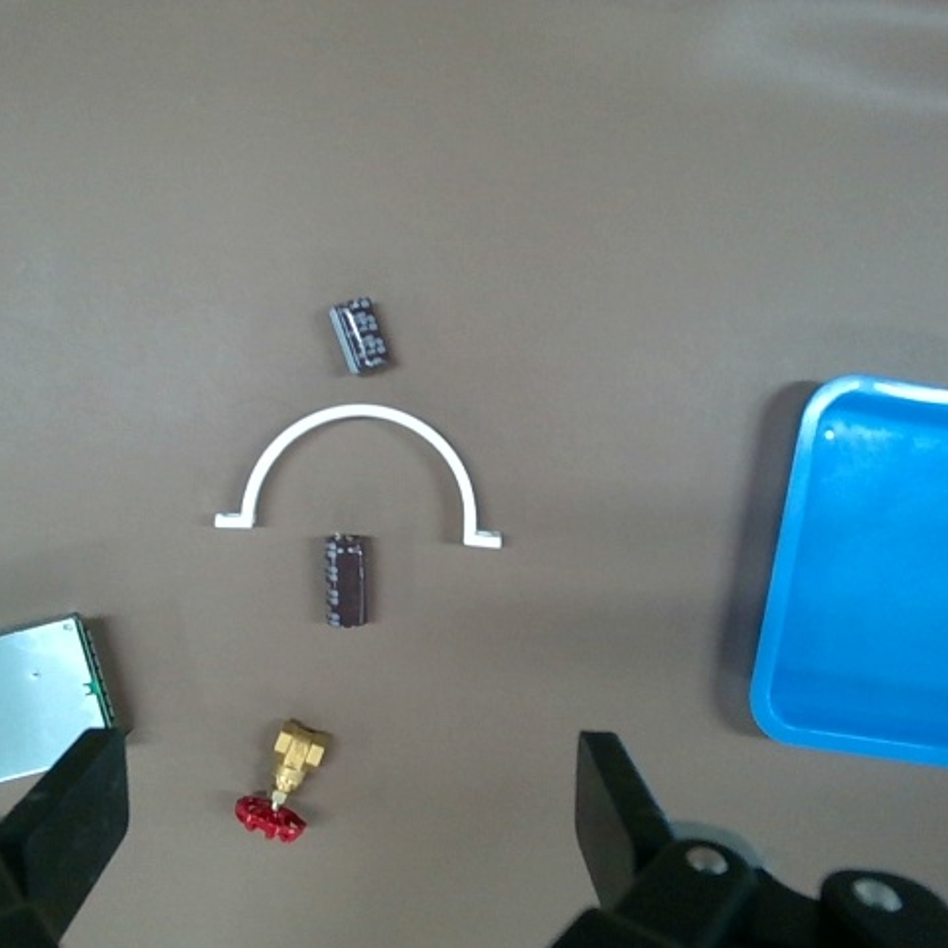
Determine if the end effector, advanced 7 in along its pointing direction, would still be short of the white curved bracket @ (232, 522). yes
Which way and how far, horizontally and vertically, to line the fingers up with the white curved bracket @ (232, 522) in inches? left 4, up 0
